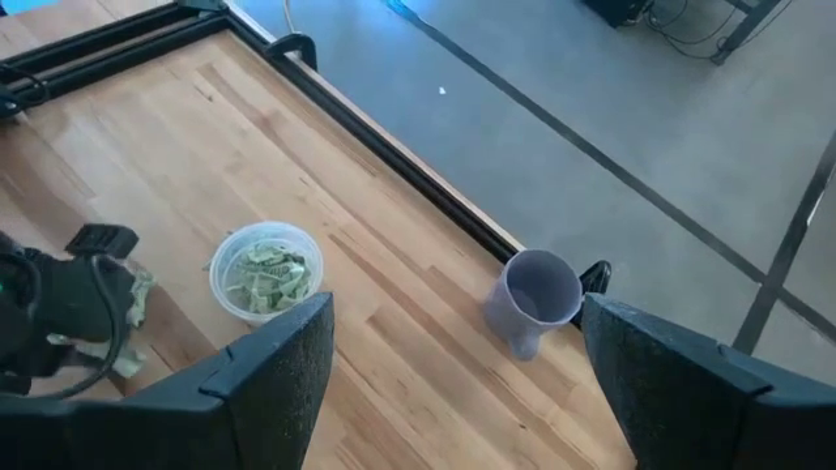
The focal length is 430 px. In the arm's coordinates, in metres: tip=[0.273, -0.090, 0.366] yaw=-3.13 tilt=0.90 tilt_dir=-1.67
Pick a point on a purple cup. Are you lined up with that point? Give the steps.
Purple cup: at (536, 300)
Going straight down, the gripper lands at: (382, 440)
Offset right in the image ~ 0.172 m
Offset up in the image ~ 0.150 m
Image right, in the arm's axes = (cos(yaw), sin(yaw)) = (cos(-3.13), sin(-3.13)) = (-1.000, -0.012)
Image up, in the arm's axes = (-sin(yaw), cos(yaw)) = (0.012, -1.000)
Move = offset right * image right + offset up * image up = 0.172 * (-1.000, -0.012) + 0.150 * (0.012, -1.000) = (-0.170, -0.152) m
New position = tip + move = (0.273, -0.090) + (-0.170, -0.152) = (0.103, -0.242) m
Distance to move = sqrt((-0.170)**2 + (-0.152)**2) = 0.228 m
Lined up (within 0.02 m)? 0.228 >= 0.02, so no
